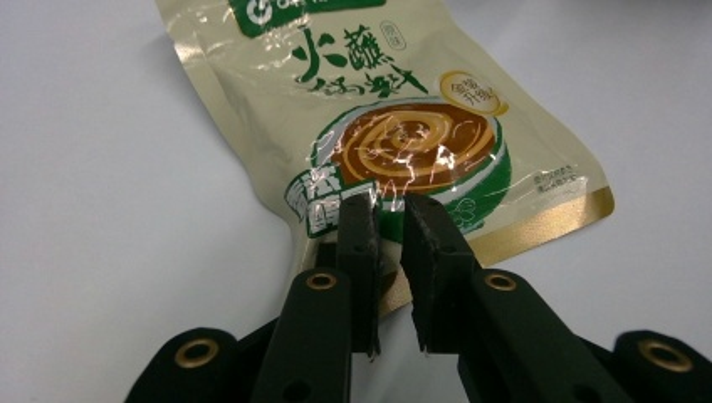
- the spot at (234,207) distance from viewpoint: 5.4 in.
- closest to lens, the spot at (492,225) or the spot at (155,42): The spot at (492,225).
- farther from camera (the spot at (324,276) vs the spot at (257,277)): The spot at (257,277).
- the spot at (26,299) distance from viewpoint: 4.7 in.
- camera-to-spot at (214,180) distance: 5.7 in.
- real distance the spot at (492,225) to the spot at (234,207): 3.7 in.
